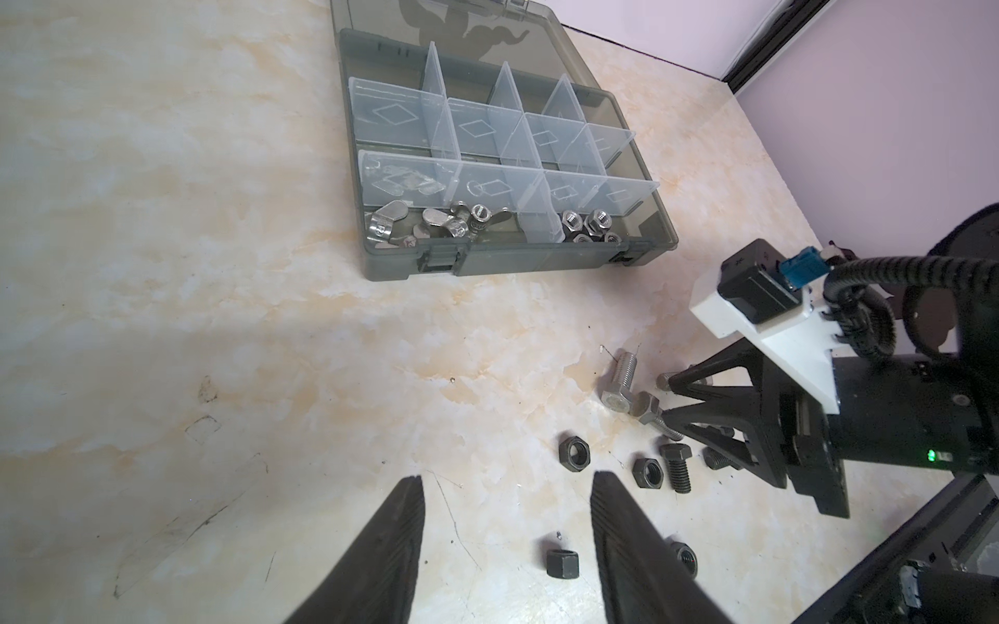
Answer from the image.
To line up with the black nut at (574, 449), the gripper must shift right.
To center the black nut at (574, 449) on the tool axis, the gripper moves 0.057 metres to the right and 0.130 metres down.
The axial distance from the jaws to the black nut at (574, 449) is 0.129 metres.
